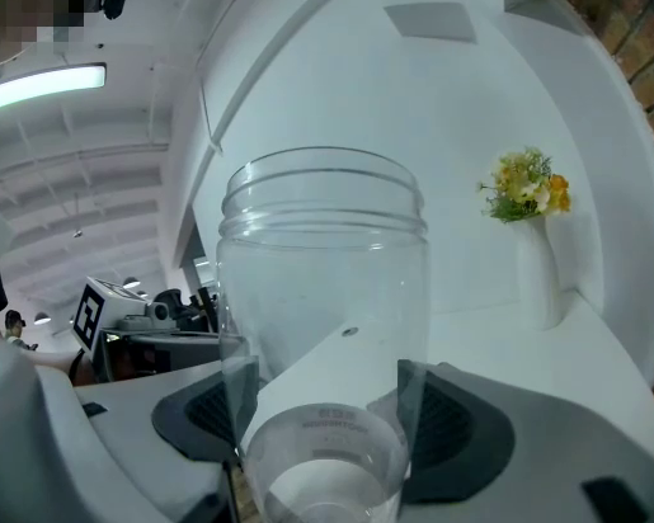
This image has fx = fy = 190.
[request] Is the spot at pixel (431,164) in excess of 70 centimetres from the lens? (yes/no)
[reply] No
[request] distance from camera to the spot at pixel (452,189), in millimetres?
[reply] 445 millimetres
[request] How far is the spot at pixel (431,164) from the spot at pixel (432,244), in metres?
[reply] 0.229 metres
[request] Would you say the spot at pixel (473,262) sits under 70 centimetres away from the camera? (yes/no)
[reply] Yes
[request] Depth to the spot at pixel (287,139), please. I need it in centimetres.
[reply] 76.9 centimetres
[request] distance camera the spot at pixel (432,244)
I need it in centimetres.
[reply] 51.8 centimetres
